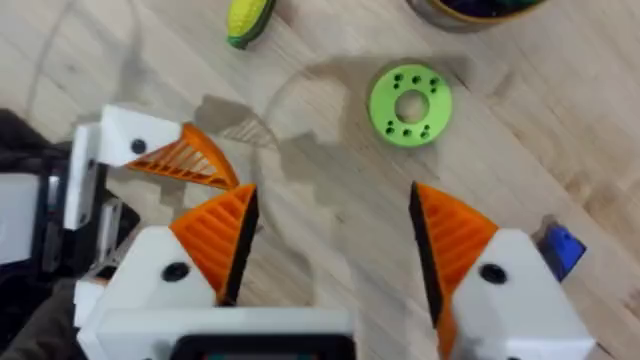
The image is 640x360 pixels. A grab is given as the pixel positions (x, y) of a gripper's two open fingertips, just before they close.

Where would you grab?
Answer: [[409, 107], [412, 53]]

